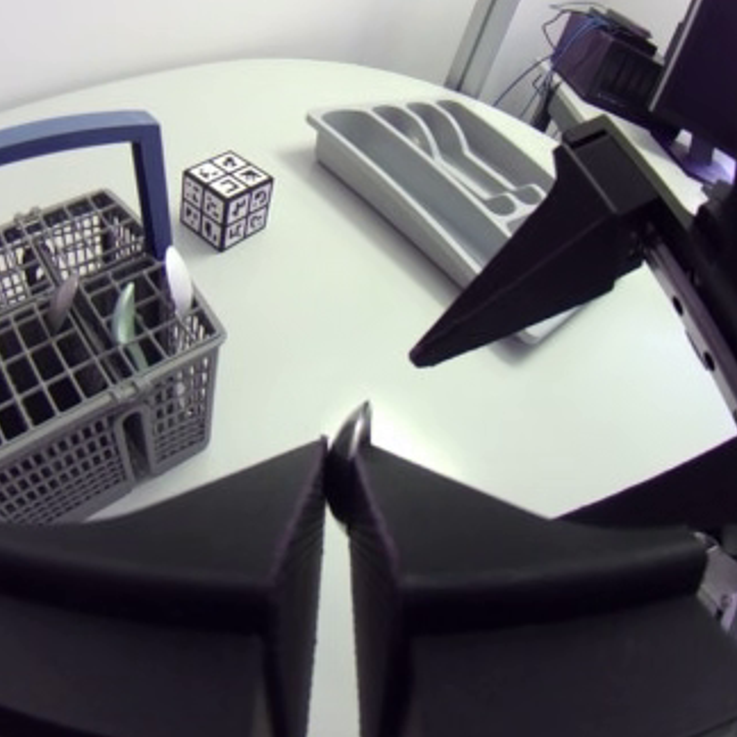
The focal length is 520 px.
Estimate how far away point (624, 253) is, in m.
0.139
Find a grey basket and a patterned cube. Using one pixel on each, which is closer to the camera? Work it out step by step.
Grey basket: at (3, 392), depth ~ 20.8 cm
Patterned cube: at (226, 199), depth ~ 42.6 cm
Compare the depths: 20.8 < 42.6
Closer: grey basket
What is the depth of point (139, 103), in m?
0.619
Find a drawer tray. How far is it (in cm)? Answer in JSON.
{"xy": [460, 153], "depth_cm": 66.8}
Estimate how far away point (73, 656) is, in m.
0.032
